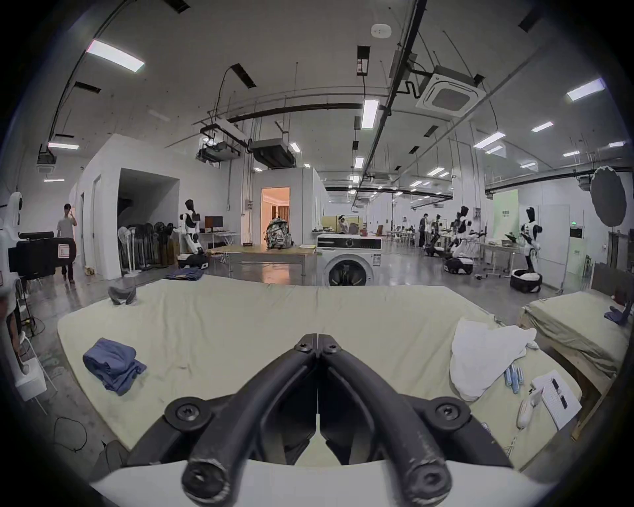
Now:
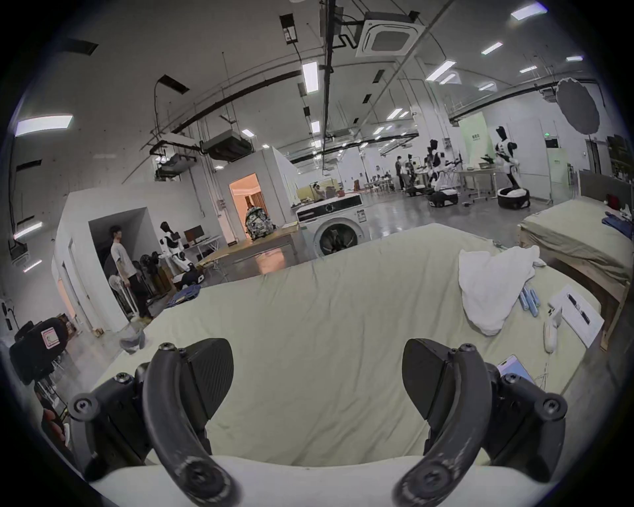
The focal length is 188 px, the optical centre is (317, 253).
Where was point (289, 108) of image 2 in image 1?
[340, 137]
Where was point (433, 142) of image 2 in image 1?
[464, 208]
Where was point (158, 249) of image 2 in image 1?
[175, 222]
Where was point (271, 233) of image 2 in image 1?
[288, 248]
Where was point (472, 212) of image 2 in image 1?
[482, 285]
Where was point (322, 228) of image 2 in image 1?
[336, 260]
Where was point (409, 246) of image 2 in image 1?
[413, 301]
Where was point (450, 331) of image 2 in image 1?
[430, 387]
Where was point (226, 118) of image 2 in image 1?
[280, 126]
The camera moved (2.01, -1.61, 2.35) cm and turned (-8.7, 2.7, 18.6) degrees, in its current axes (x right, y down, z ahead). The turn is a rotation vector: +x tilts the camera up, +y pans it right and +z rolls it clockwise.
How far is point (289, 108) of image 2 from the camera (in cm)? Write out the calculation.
Match in image 1: (340, 137)
Lens distortion: too large to triangulate
Estimated depth ≈ 630.5 cm
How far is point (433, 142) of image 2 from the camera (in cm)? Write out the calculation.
Match in image 1: (464, 208)
Lens distortion: too large to triangulate
Estimated depth ≈ 318.3 cm
